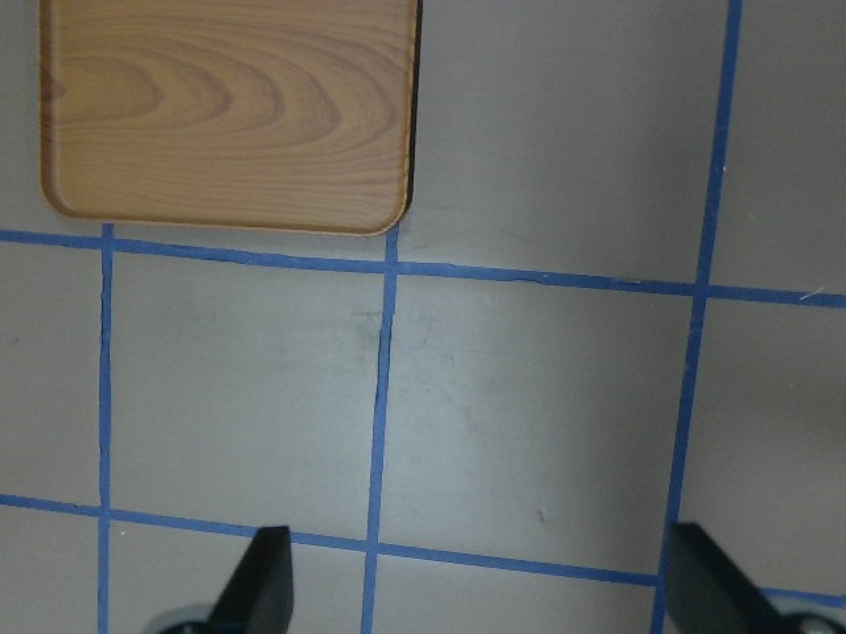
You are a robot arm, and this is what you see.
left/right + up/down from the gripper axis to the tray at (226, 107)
172 mm to the left / 191 mm up

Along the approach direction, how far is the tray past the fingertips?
349 mm

